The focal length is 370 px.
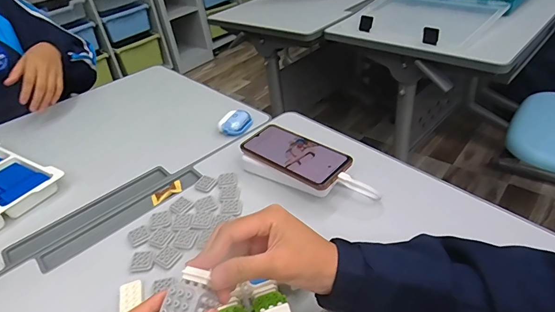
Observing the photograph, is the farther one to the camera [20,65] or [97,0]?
[97,0]

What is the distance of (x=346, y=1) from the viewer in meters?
1.492

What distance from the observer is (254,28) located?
120.4 centimetres

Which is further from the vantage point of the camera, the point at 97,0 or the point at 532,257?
the point at 97,0

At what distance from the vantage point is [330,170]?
50.5 cm

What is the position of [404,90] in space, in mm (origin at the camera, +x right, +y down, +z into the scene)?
(360, -184, 1038)

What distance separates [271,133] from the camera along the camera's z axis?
1.917ft

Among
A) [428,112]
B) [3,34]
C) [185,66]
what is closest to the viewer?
[3,34]

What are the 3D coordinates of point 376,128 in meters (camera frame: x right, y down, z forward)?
(0.477, -0.130, 1.763)

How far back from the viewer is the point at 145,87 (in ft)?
2.923

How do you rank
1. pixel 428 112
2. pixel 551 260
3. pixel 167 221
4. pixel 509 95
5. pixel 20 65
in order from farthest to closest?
1. pixel 509 95
2. pixel 428 112
3. pixel 20 65
4. pixel 167 221
5. pixel 551 260

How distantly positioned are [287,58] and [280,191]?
209.0 centimetres

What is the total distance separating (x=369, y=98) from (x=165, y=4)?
1.469m

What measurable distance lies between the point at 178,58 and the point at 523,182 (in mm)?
2116

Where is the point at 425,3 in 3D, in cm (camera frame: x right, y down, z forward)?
(45.6, -46.8, 112.5)

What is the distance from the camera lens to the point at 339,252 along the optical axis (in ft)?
1.049

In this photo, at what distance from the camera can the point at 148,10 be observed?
7.441 feet

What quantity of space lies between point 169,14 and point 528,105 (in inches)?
81.80

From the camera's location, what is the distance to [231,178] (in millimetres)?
562

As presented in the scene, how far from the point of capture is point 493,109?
1507mm

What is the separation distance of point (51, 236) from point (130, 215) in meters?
0.108

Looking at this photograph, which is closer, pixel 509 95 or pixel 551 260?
pixel 551 260

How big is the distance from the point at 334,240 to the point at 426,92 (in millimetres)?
1066
